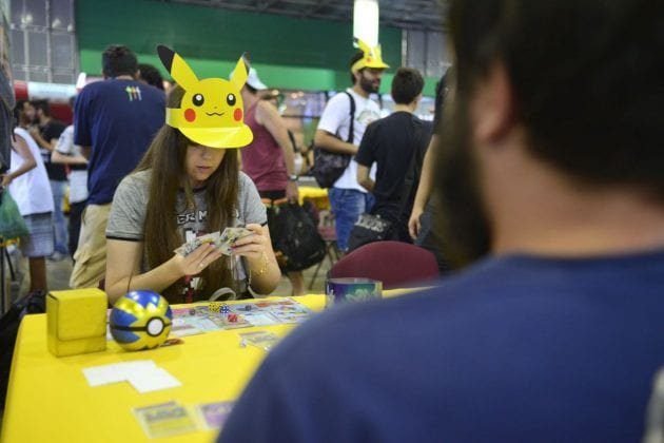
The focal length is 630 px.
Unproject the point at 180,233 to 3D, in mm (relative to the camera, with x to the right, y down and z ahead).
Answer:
(-502, 40, 2092)

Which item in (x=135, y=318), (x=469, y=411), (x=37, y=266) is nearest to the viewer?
(x=469, y=411)

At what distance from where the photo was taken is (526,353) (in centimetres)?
41

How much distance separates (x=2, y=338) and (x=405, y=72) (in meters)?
2.43

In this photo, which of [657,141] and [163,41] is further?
[163,41]

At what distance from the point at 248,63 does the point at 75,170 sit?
2879mm

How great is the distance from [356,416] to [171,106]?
1.85 meters

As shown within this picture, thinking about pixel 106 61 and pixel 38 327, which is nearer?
pixel 38 327

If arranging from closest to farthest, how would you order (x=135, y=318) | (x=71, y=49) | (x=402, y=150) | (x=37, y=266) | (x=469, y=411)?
(x=469, y=411)
(x=135, y=318)
(x=402, y=150)
(x=37, y=266)
(x=71, y=49)

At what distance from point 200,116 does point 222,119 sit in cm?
8

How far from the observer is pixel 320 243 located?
4.06m

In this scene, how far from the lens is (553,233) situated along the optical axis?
17.8 inches

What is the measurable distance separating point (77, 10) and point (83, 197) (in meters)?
7.93

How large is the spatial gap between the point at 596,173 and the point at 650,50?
3.4 inches

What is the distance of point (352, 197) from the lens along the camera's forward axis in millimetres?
4094

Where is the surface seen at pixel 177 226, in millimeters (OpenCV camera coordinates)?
(-510, 16, 2084)

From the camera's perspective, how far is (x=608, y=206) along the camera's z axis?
441 mm

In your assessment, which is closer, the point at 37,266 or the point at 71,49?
the point at 37,266

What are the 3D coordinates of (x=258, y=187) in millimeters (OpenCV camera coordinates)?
(-433, -202, 3727)

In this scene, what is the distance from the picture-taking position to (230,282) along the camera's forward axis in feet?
6.98

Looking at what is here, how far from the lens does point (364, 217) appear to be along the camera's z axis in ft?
11.2

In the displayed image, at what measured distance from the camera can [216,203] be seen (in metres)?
2.15

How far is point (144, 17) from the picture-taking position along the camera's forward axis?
37.8ft
